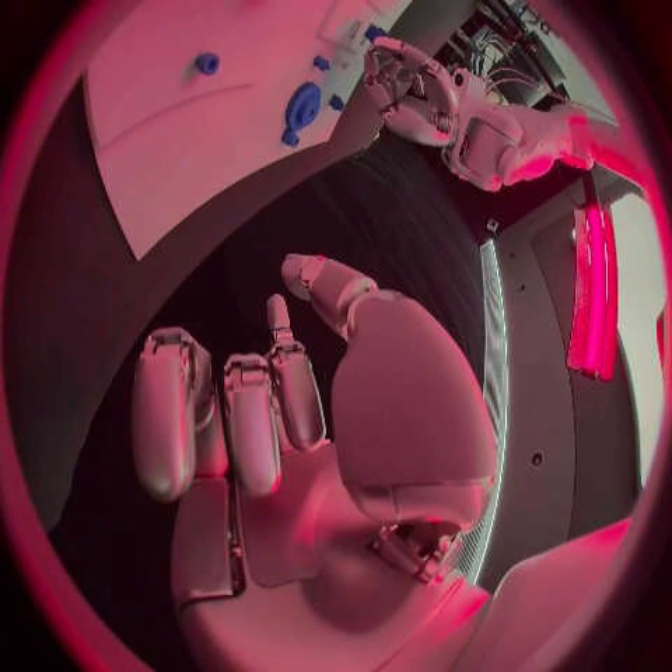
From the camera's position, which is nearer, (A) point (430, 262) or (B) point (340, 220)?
(B) point (340, 220)

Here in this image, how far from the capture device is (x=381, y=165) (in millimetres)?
1249

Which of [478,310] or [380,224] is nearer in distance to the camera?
[380,224]

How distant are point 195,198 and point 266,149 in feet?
0.39

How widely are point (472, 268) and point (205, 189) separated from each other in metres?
2.29

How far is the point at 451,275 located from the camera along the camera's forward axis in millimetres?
1370

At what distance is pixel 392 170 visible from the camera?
4.305 ft

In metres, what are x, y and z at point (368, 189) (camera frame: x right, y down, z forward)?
(0.251, -0.769, 1.099)

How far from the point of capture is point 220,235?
27.5 centimetres

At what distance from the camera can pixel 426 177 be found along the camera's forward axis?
1.62m

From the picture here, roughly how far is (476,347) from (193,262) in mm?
1897

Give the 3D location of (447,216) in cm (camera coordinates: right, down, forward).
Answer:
(121.6, -99.6, 161.5)

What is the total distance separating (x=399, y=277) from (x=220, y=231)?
98.6 centimetres

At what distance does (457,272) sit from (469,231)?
0.99 meters

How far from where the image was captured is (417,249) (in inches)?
47.26

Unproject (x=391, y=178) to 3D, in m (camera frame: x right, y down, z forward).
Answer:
(0.480, -0.997, 1.268)

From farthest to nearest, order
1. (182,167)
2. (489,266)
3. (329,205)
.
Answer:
(489,266) > (329,205) > (182,167)

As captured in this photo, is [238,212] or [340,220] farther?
[340,220]

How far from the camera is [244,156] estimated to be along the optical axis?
0.19m

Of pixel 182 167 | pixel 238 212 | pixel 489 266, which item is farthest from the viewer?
pixel 489 266

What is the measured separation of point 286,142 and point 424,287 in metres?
1.15

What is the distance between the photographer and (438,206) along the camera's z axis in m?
1.57

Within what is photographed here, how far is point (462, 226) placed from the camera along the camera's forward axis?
5.904ft
